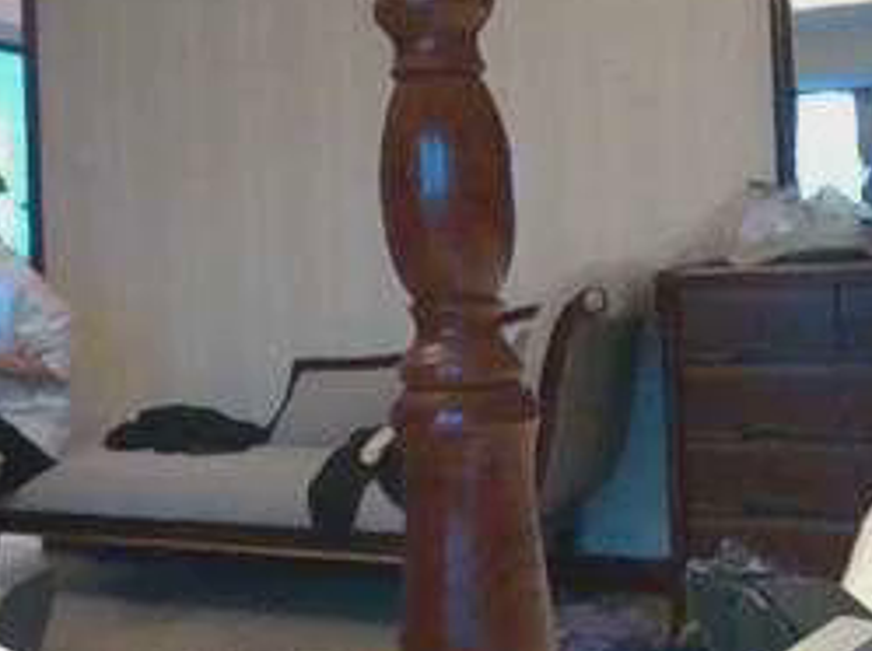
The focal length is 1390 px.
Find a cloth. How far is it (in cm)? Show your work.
Pixel: (173, 428)
Edge pixels: (113, 428), (264, 428)
Apparent size = 264 - 113 = 151 px
Physical size ≈ 47.5 cm
Distance = focal length · physical size / apparent size = 1390 · 47.5 / 151 = 437.3 cm
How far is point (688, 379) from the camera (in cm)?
327.2
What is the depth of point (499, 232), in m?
0.813
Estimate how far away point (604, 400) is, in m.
3.454
